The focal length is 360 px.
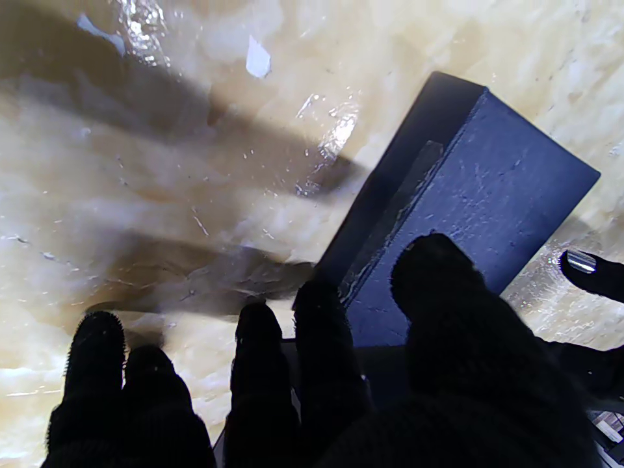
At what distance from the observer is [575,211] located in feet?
0.907

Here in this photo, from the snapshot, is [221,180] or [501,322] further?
[221,180]

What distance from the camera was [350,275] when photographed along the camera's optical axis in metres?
0.170

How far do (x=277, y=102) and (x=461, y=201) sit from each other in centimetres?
9.9

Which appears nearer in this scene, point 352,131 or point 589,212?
point 352,131

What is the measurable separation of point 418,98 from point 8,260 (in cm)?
16.5

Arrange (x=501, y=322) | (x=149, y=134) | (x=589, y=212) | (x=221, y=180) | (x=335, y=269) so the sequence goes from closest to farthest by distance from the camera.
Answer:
1. (x=501, y=322)
2. (x=149, y=134)
3. (x=221, y=180)
4. (x=335, y=269)
5. (x=589, y=212)

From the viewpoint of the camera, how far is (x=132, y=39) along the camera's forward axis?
0.305 feet

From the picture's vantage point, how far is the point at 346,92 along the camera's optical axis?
0.438 feet

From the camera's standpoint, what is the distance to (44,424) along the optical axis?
0.525ft

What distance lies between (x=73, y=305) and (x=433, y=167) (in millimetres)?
153

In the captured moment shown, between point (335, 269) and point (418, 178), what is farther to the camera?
point (335, 269)

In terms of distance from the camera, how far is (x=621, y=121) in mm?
233

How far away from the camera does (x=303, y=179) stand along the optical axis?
0.147 metres

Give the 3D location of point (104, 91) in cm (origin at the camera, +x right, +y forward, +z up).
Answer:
(-6.0, 9.7, 4.1)

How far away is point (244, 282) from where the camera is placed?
0.166m

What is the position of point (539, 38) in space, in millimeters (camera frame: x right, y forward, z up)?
(98, 163, 85)

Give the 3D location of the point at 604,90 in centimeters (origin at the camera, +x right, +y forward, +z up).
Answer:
(15.7, 20.6, 7.8)

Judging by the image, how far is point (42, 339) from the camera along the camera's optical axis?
0.133m

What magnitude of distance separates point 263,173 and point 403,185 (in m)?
0.060

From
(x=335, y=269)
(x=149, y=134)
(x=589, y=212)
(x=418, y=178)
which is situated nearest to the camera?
(x=149, y=134)

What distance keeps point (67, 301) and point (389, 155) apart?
0.145m

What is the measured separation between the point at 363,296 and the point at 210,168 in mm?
94
